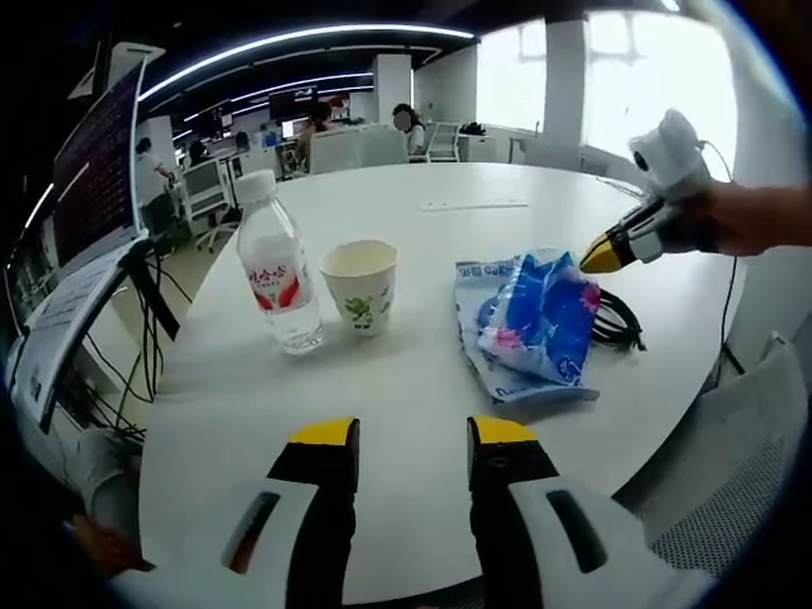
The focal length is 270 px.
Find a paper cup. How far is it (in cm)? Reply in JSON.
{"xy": [359, 284], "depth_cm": 22.6}
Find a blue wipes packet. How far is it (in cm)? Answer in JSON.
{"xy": [537, 322], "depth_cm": 22.8}
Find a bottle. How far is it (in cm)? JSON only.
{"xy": [269, 246], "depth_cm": 18.3}
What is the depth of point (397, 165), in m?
1.03
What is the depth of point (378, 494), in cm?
15.4
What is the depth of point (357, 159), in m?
1.06
